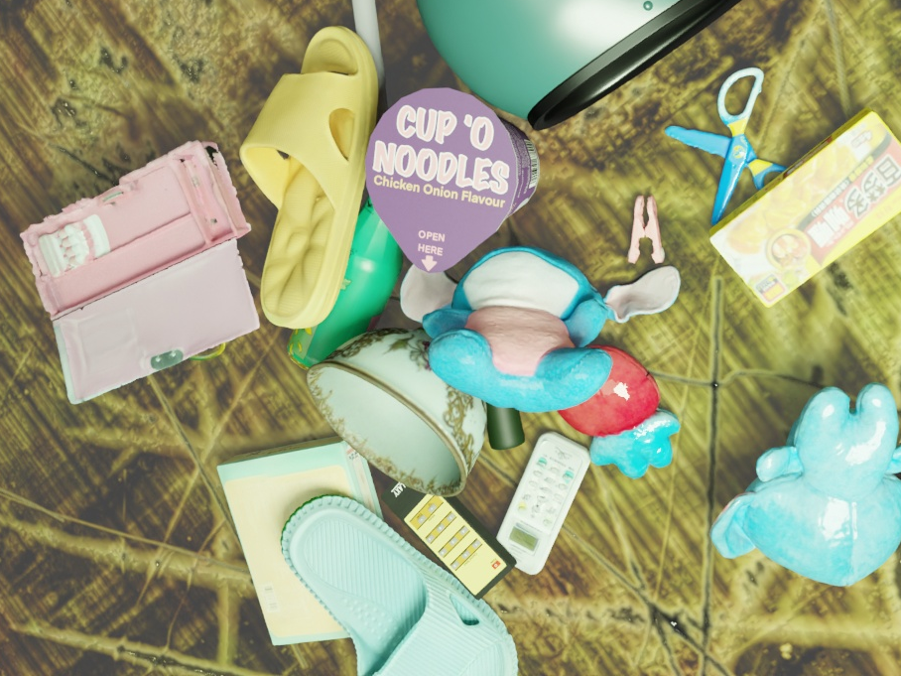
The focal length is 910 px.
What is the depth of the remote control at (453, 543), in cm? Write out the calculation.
Edge pixels: (377, 475), (489, 591)
Actual size across the view ~ 14.8 cm
Size in the image = sqrt((489 - 377)**2 + (591 - 475)**2) = 161 px
Distance from the camera = focal length * actual size / size in the image = 910 * 14.8 / 161 = 83.7 cm
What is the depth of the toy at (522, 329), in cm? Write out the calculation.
Edge pixels: (411, 266), (674, 301)
Actual size across the view ~ 20.5 cm
Size in the image = sqrt((674 - 411)**2 + (301 - 266)**2) = 265 px
Distance from the camera = focal length * actual size / size in the image = 910 * 20.5 / 265 = 70.4 cm
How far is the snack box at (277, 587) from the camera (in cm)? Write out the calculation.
Edge pixels: (287, 447), (341, 638)
Actual size across the view ~ 19.4 cm
Size in the image = sqrt((341 - 287)**2 + (638 - 447)**2) = 198 px
Distance from the camera = focal length * actual size / size in the image = 910 * 19.4 / 198 = 89.2 cm
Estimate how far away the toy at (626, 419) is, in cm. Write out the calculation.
Edge pixels: (591, 347), (670, 461)
Actual size across the view ~ 11.7 cm
Size in the image = sqrt((670 - 591)**2 + (461 - 347)**2) = 139 px
Distance from the camera = focal length * actual size / size in the image = 910 * 11.7 / 139 = 76.6 cm
